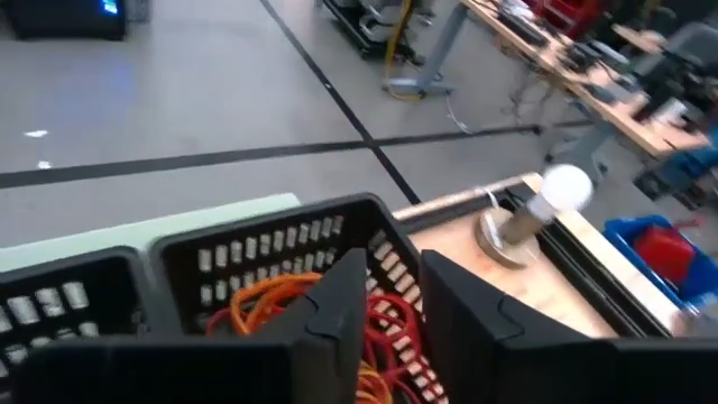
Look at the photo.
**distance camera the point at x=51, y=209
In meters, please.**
Approx. 1.20 metres

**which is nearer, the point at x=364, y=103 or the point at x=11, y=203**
The point at x=11, y=203

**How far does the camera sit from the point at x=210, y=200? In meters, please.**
Approx. 1.45 metres

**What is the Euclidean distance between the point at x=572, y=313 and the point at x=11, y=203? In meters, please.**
Approx. 1.58 metres

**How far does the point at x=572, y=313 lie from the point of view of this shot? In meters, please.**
Approx. 0.50 metres

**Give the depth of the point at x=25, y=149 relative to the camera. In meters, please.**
Approx. 1.31 metres

